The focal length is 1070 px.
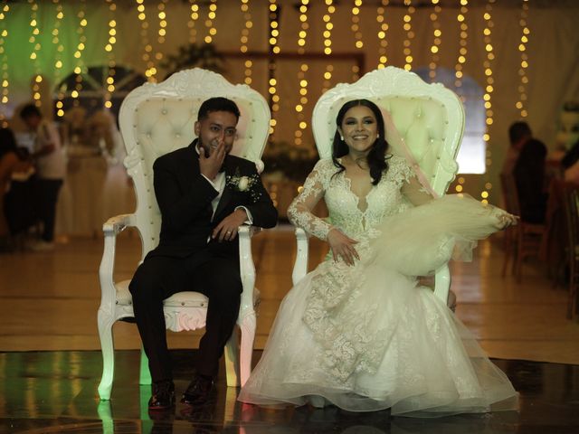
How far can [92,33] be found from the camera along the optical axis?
43.0 ft

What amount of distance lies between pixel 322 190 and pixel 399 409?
103 cm

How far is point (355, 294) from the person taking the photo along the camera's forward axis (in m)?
4.30

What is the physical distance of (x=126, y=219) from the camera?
4887 mm

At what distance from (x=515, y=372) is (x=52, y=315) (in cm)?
314

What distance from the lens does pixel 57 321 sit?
262 inches

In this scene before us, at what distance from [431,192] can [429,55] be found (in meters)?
8.75

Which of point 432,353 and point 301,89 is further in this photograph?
point 301,89

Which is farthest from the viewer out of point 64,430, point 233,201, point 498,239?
point 498,239

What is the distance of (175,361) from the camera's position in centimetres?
533

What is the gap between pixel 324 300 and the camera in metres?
4.32

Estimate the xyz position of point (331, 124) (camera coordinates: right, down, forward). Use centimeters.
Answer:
(20, -43, 500)

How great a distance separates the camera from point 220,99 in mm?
4707

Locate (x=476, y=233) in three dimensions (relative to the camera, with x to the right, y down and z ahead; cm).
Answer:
(76, 7, 437)

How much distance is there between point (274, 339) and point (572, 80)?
990cm

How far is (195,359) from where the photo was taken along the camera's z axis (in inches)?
212

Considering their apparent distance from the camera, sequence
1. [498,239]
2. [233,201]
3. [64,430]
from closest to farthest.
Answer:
[64,430] → [233,201] → [498,239]

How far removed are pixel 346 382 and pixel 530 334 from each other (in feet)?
8.02

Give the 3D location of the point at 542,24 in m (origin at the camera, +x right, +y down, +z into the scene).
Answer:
(3.13, -2.38, 13.27)

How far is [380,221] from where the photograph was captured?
15.0 feet

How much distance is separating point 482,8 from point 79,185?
17.6ft

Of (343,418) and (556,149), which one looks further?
(556,149)

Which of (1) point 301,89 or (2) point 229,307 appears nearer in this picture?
(2) point 229,307
